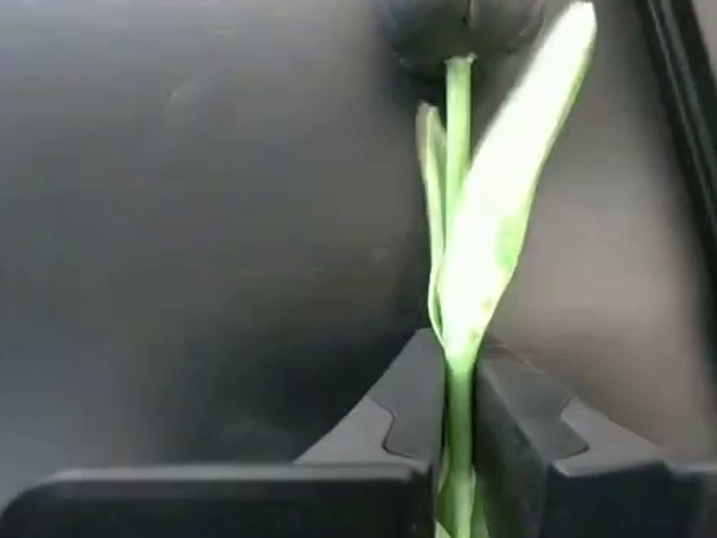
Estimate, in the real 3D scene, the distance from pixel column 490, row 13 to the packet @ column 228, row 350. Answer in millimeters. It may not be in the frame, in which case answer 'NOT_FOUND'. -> NOT_FOUND
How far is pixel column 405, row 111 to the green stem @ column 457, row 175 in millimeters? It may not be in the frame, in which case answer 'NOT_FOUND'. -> Close to 29 millimetres.
